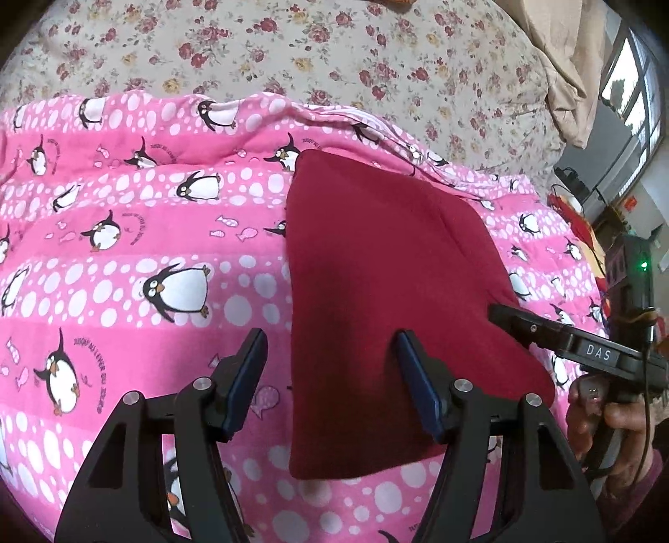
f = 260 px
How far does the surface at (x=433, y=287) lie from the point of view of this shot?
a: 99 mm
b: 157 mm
b

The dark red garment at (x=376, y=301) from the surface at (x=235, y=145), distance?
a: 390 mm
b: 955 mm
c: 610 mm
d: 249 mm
d

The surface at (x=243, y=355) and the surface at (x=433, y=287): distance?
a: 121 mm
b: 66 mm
a

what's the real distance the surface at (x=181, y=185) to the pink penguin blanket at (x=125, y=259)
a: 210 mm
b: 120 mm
b

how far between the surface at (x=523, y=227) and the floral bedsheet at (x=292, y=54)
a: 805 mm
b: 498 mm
b

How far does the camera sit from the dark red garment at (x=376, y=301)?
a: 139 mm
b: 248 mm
a

